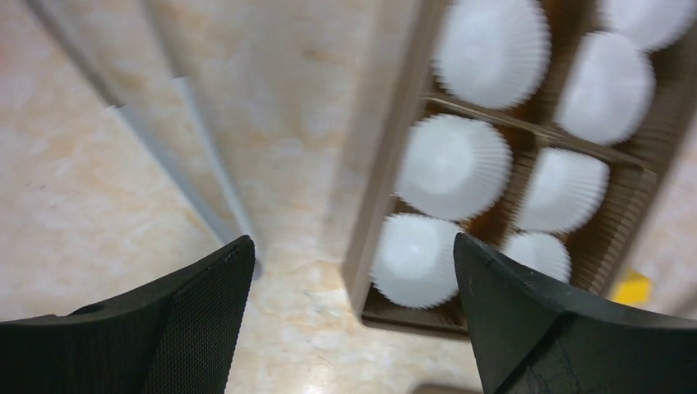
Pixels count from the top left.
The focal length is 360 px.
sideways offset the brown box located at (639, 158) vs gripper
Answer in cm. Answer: 21.4 cm right.
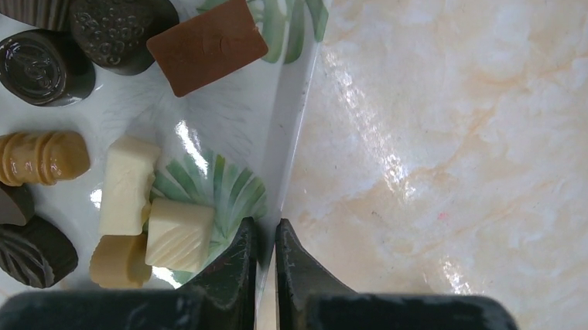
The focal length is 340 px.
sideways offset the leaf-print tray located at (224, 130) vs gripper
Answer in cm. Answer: 1.9 cm left.
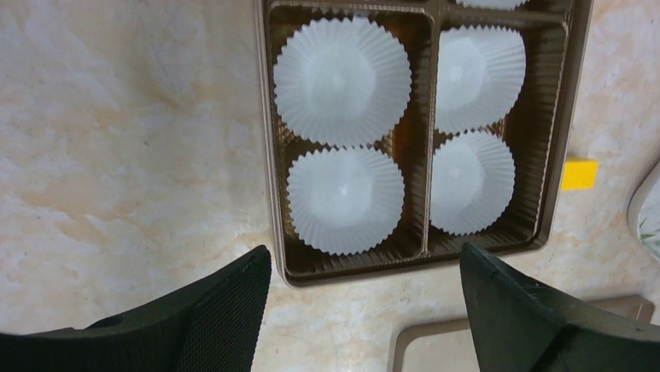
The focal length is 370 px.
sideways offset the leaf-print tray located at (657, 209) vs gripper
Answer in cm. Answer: 31.0 cm right.
